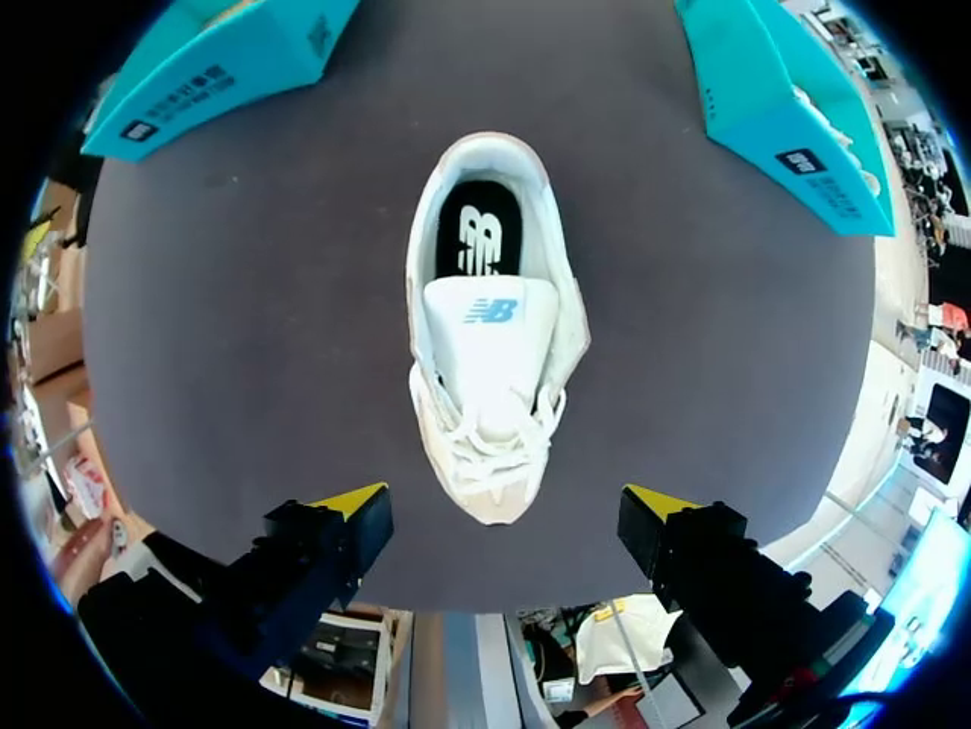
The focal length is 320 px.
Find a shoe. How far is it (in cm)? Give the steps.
Pixel: (489, 366)
Opposite edges: (410, 331), (587, 325)
Apparent span = sqrt((587 - 410)^2 + (331 - 325)^2) = 177 px
Real span: about 9.2 cm
Distance from the camera = focal length * real span / apparent span = 320 * 9.2 / 177 = 16.6 cm
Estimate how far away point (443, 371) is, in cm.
17.6
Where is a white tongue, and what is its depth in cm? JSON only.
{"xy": [489, 327], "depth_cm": 16.5}
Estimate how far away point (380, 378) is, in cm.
26.2
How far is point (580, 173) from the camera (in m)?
0.233
